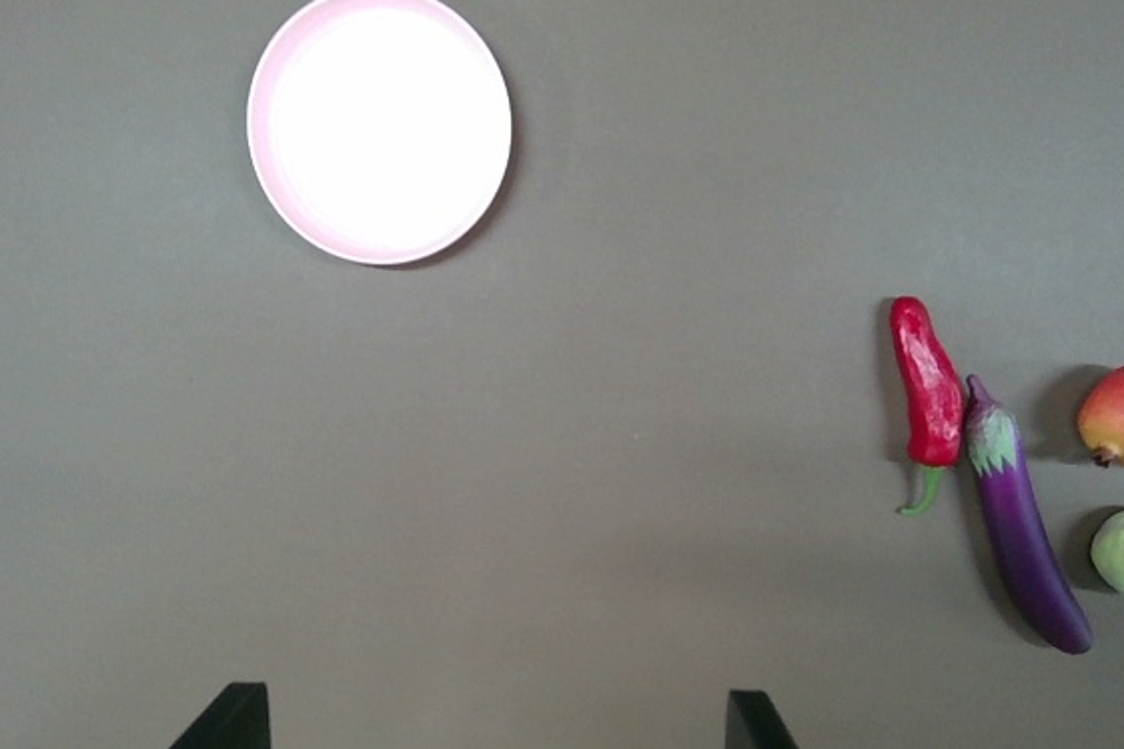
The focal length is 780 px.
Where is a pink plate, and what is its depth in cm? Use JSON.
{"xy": [377, 103], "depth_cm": 58.8}
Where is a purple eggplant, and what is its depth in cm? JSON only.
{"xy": [1036, 583], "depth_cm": 61.5}
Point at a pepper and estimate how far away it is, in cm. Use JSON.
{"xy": [934, 391], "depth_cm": 59.2}
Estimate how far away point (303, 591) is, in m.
0.664
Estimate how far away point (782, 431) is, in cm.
63.2
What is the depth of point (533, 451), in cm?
63.9
